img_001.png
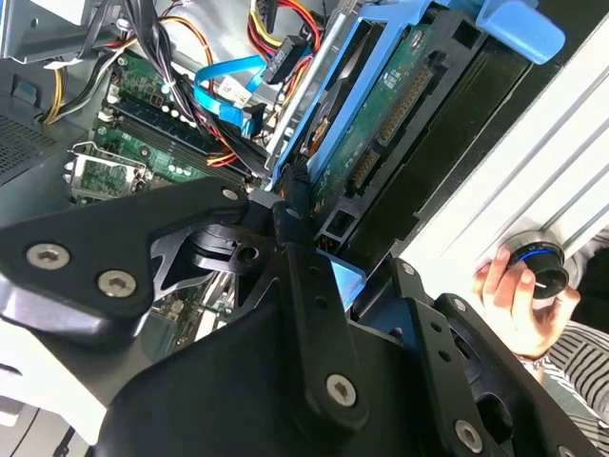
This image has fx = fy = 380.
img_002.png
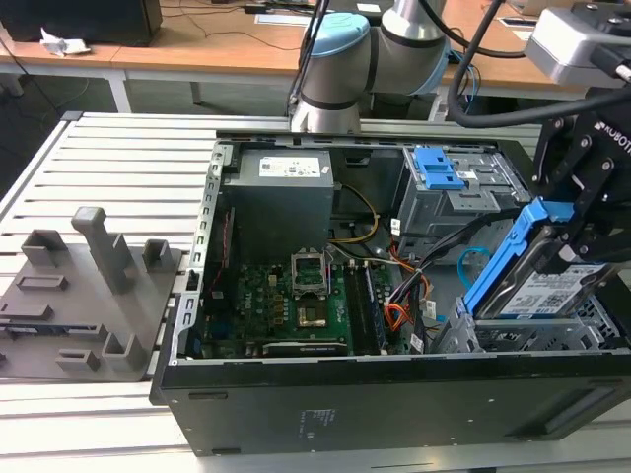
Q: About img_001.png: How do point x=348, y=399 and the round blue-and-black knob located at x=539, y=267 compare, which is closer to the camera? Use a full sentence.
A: In the depth comparison of point x=348, y=399 and the round blue-and-black knob located at x=539, y=267, the closer one is point x=348, y=399.
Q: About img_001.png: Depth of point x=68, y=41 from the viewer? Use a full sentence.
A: The depth of point x=68, y=41 is 9.7 inches.
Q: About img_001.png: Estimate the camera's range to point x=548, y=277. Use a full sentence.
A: The z-distance from the camera to point x=548, y=277 is 16.1 inches.
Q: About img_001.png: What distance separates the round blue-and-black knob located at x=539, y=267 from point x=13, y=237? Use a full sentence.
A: The distance of the round blue-and-black knob located at x=539, y=267 from point x=13, y=237 is about 18.1 inches.
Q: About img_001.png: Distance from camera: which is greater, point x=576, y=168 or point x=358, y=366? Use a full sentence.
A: Of point x=576, y=168 and point x=358, y=366, the one with the larger depth is point x=576, y=168.
